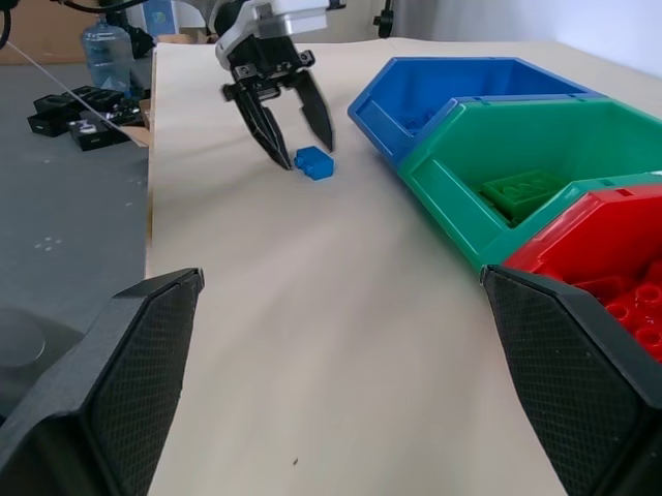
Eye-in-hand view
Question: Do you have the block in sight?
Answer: yes

